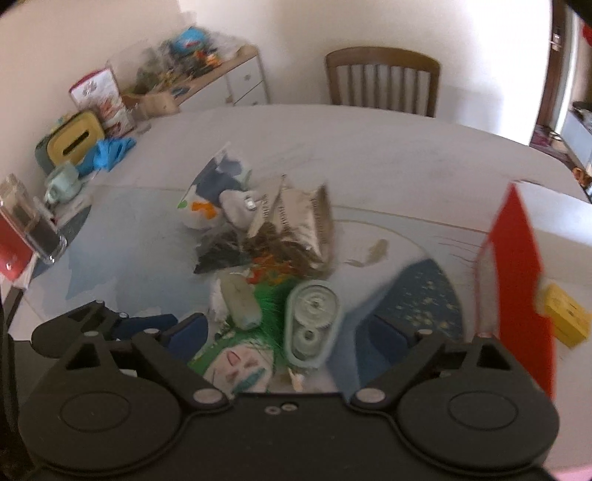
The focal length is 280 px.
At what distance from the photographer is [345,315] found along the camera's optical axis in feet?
0.771

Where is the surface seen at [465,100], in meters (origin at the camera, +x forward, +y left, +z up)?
(0.850, -0.727, 0.636)

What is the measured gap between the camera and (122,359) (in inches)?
2.80

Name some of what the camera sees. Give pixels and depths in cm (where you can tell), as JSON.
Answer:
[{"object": "yellow carton", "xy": [565, 319]}, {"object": "pale green tape dispenser", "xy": [313, 325], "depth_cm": 22.0}]

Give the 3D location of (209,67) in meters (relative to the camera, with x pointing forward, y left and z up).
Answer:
(0.838, 0.305, 0.699)

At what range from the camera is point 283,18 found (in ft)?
2.685

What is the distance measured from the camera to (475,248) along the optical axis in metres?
0.252

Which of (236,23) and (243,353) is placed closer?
(243,353)

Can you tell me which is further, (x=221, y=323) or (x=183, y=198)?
(x=183, y=198)

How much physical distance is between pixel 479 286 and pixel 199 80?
3.161 feet

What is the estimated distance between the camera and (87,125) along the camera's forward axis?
531mm

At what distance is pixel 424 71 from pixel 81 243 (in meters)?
1.136

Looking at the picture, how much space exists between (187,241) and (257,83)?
1.019 metres

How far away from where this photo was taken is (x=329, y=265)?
0.884 ft

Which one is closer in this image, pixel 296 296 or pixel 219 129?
pixel 296 296

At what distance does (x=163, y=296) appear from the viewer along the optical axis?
277mm

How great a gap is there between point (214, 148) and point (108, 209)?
22.6 centimetres

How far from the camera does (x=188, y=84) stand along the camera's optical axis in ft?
2.479
